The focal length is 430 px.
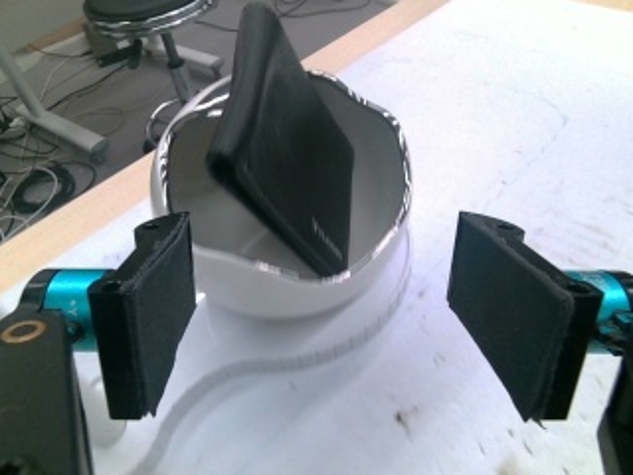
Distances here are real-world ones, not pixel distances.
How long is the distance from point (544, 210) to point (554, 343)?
0.836ft

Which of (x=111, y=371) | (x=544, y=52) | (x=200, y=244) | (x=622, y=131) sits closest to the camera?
(x=111, y=371)

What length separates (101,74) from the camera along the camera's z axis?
5.691 ft

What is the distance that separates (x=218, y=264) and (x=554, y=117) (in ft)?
1.047

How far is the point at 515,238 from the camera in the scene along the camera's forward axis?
0.094 m

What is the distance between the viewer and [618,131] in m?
0.349

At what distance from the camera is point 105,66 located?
5.818 ft

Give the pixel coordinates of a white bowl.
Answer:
(301, 284)

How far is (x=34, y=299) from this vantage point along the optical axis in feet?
0.252

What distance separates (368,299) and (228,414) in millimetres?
99

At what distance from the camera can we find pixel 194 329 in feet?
0.802

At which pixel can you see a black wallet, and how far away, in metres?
(289, 194), 0.185 metres

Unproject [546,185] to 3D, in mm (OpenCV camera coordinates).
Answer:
(163, -37, 317)

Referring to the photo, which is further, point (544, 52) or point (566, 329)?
point (544, 52)

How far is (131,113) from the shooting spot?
1.523 metres

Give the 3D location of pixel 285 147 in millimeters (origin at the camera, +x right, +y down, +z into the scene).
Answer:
(-14, -40, 189)

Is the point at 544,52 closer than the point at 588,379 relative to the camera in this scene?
No

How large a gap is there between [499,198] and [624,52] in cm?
24.1

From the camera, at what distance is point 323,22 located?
73.76 inches
